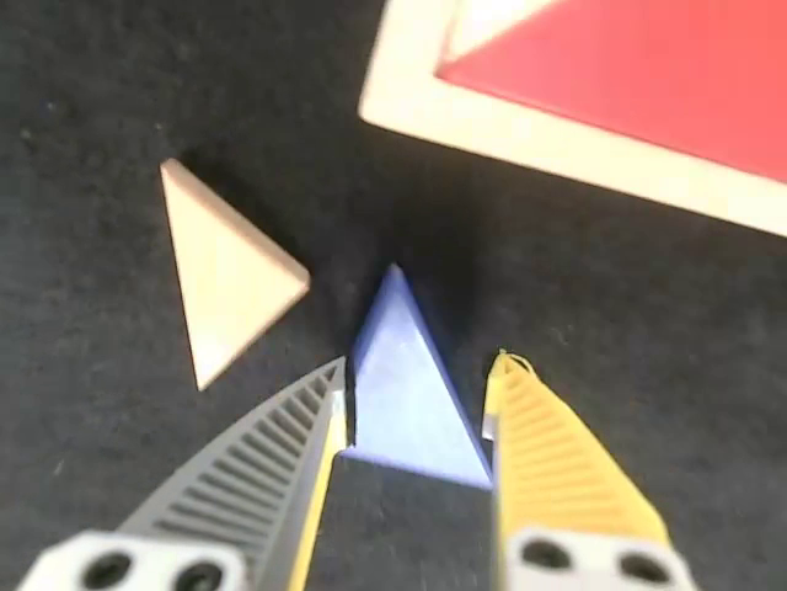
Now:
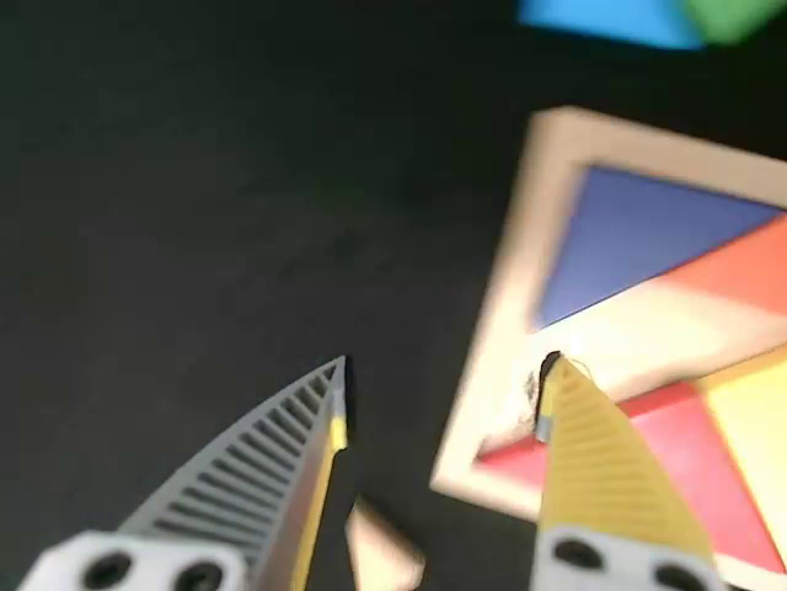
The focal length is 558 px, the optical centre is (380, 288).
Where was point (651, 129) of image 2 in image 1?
out of view
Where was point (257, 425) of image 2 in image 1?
on the gripper
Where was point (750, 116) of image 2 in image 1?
out of view
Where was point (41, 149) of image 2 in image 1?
out of view
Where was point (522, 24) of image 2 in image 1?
out of view
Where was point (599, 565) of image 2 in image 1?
on the gripper
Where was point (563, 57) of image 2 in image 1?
out of view
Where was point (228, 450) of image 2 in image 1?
on the gripper
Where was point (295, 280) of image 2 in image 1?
out of view
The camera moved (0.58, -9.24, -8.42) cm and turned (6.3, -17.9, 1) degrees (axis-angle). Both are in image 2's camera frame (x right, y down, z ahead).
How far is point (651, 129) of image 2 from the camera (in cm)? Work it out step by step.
Match in image 1: out of view, so can't triangulate
Depth ≈ 13.3 cm
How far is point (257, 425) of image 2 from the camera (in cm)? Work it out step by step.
Match in image 1: it moves with the camera, so can't triangulate
Depth ≈ 10.3 cm
